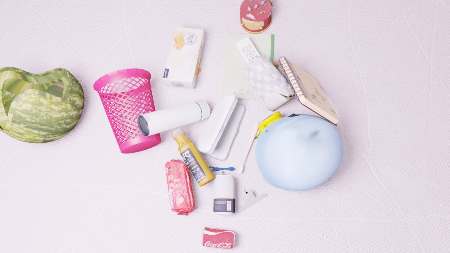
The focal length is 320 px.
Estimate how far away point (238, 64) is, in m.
1.112
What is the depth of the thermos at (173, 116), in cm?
98.9
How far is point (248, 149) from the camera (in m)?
1.021
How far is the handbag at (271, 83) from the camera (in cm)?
102.6
